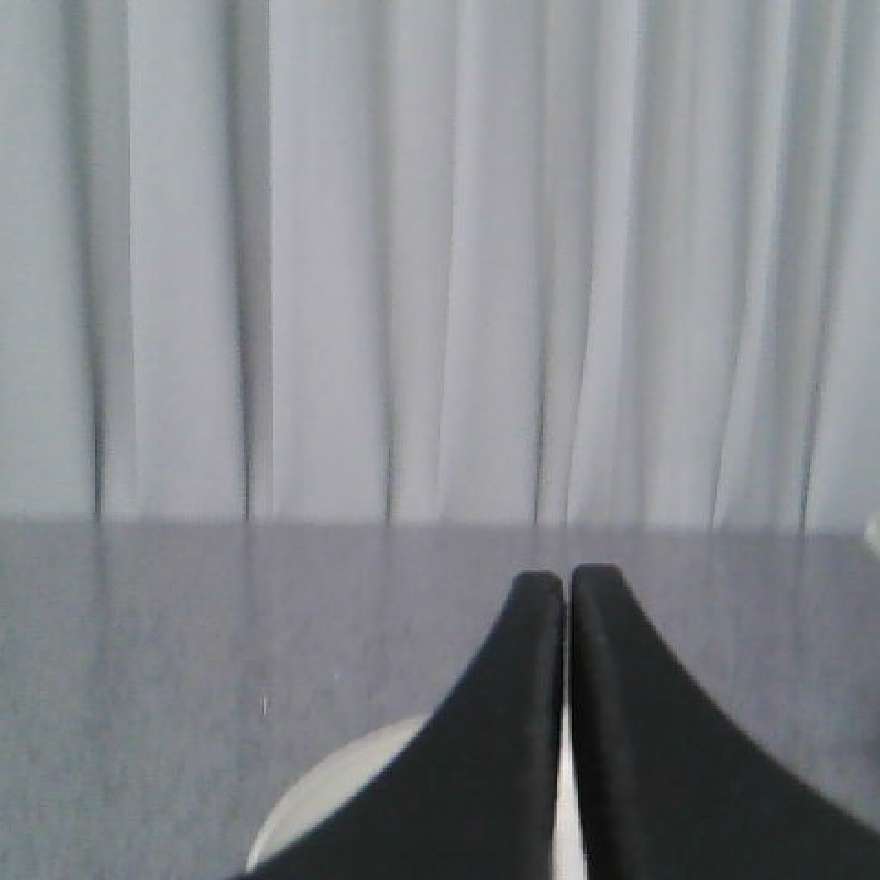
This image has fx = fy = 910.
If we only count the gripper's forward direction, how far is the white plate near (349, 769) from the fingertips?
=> ~193 mm
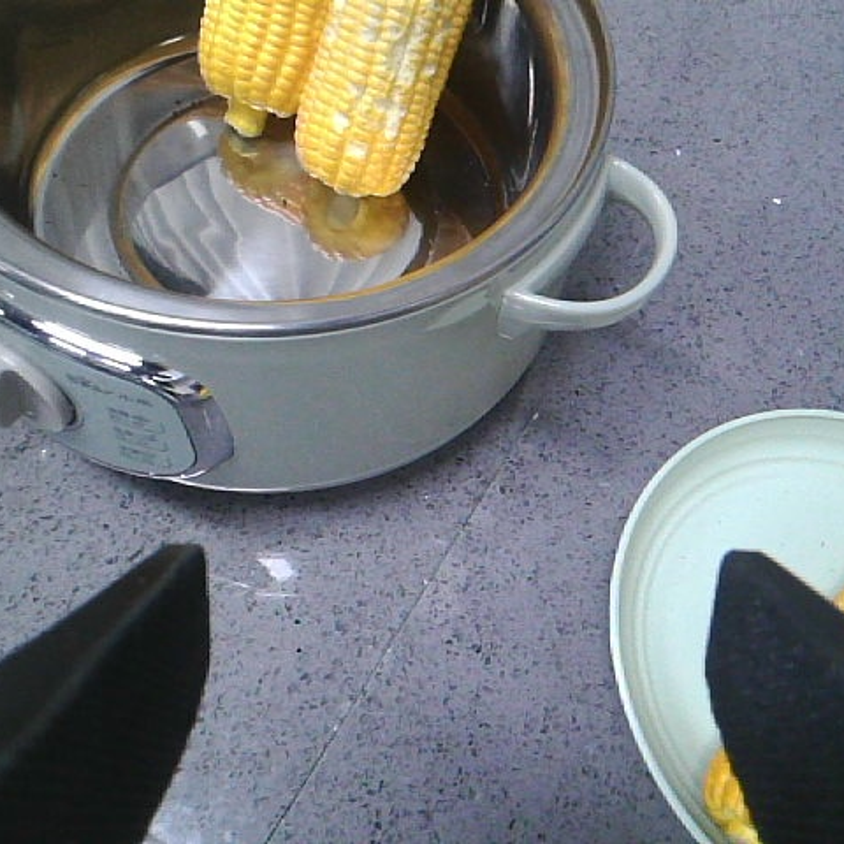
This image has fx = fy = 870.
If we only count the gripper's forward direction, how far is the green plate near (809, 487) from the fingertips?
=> ~235 mm
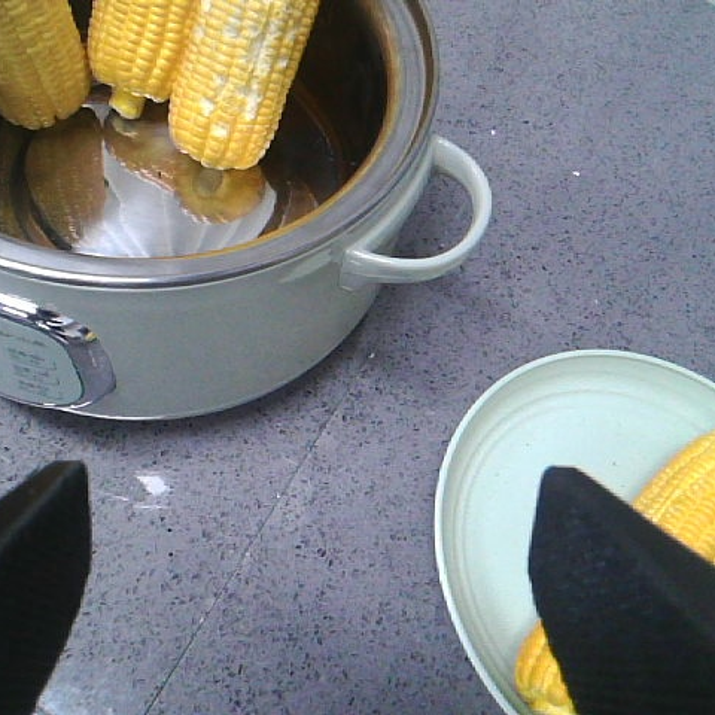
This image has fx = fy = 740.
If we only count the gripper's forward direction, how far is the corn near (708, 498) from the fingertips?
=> ~174 mm
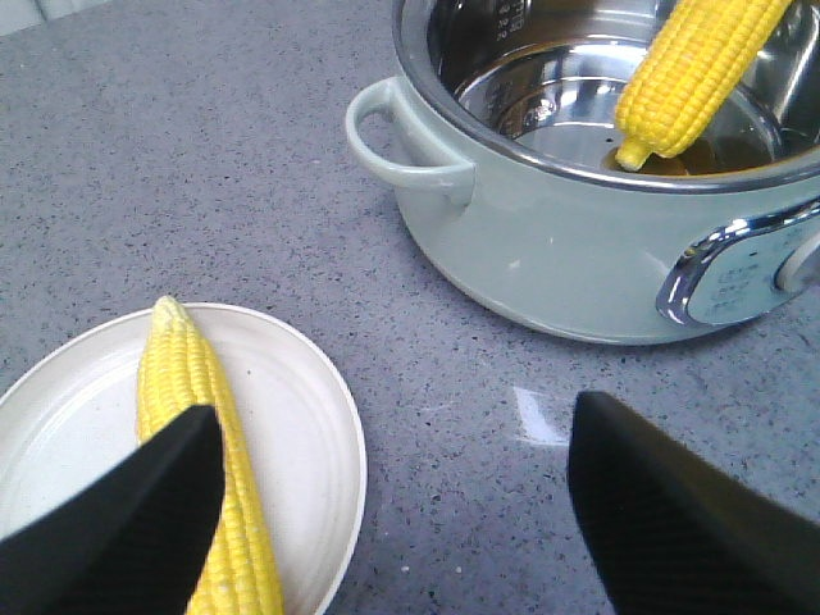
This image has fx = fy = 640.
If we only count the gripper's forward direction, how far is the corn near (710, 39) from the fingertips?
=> ~243 mm
